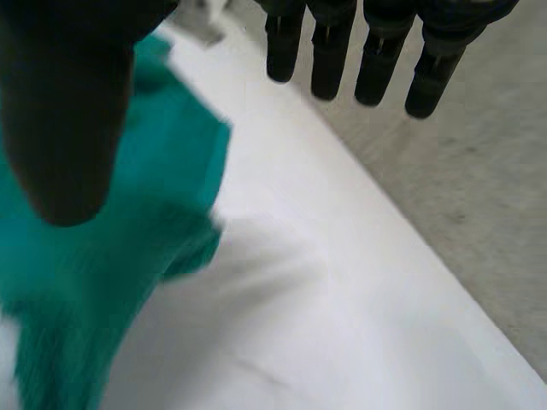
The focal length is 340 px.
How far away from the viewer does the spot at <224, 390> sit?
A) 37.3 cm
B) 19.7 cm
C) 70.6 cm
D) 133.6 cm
B) 19.7 cm
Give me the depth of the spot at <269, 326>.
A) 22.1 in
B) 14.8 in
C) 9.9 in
C) 9.9 in
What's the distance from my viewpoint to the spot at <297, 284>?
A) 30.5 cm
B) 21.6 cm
A) 30.5 cm
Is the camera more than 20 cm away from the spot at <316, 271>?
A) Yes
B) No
A) Yes
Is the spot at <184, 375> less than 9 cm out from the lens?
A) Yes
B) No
B) No
